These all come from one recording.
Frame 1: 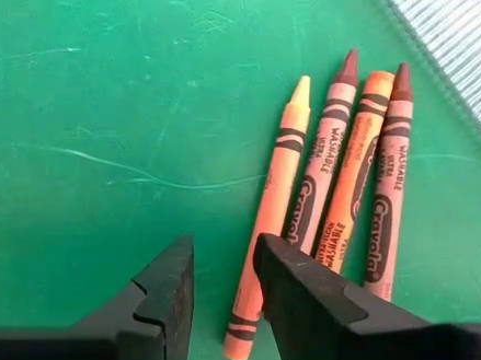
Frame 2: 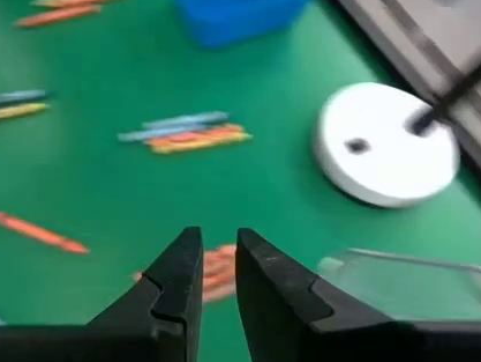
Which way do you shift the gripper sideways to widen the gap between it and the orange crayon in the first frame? Left.
